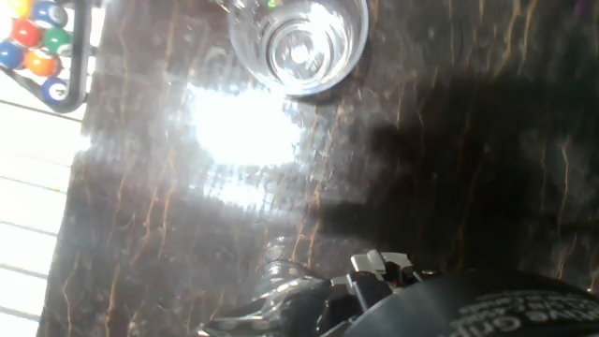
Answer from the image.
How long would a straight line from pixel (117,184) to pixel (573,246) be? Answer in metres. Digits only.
0.459
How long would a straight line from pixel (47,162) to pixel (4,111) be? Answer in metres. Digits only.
0.066
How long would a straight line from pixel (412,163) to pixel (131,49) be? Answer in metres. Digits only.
0.295
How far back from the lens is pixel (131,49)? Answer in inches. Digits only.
16.2
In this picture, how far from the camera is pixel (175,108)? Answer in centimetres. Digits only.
41.4
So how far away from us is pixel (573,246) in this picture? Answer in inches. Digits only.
16.9
